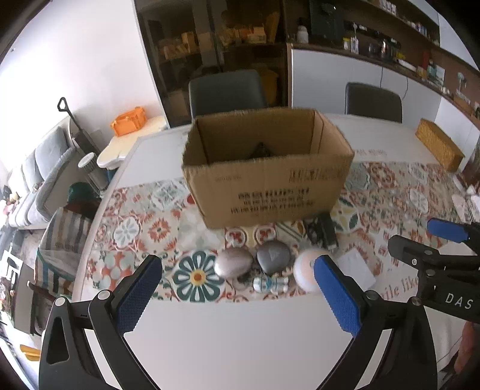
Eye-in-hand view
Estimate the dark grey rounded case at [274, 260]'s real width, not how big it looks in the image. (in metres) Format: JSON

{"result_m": 0.054}

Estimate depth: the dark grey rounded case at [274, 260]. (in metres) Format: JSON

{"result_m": 0.262}

